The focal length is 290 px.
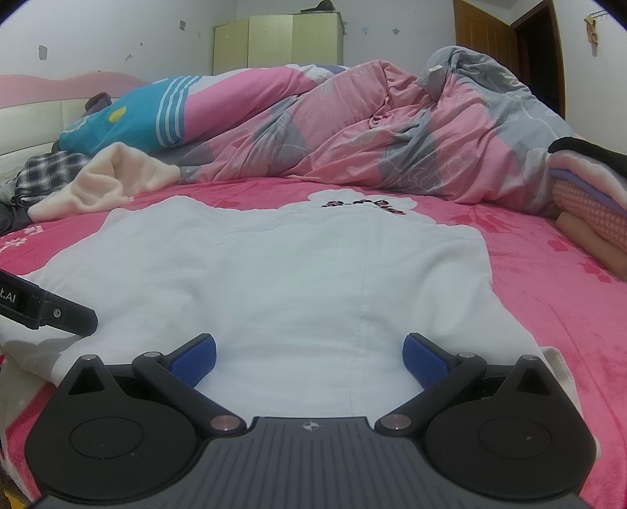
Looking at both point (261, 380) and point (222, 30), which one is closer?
point (261, 380)

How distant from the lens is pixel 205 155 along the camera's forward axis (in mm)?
643

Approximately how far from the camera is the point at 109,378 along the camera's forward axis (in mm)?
64

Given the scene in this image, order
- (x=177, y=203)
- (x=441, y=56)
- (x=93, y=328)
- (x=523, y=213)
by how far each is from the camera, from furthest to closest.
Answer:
(x=441, y=56)
(x=523, y=213)
(x=177, y=203)
(x=93, y=328)

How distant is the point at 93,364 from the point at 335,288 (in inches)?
5.37

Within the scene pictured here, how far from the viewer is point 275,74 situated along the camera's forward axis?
2.143 ft

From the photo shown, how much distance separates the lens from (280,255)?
0.210 m

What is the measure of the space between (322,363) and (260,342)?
0.108 ft

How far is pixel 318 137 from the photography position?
63.0 centimetres

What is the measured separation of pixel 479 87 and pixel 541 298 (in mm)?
640

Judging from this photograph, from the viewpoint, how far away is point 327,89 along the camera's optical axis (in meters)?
0.635

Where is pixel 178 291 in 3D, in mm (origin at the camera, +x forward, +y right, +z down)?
(169, -83, 14)

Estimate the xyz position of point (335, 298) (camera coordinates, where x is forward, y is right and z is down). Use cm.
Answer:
(16.9, 1.4, 1.6)

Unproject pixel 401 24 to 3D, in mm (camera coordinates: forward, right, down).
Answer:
(1788, 783, -2125)

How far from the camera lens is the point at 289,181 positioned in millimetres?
615

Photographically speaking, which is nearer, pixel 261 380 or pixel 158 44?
pixel 261 380

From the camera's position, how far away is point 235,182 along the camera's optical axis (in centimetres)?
61.9

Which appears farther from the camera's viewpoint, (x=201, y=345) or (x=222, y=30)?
(x=222, y=30)

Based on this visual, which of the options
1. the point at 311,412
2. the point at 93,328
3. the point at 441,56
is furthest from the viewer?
the point at 441,56

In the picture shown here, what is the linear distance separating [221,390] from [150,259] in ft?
0.481

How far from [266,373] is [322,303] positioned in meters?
0.056

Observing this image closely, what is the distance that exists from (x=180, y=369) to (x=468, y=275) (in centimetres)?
18.5

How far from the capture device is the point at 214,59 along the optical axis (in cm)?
187.4
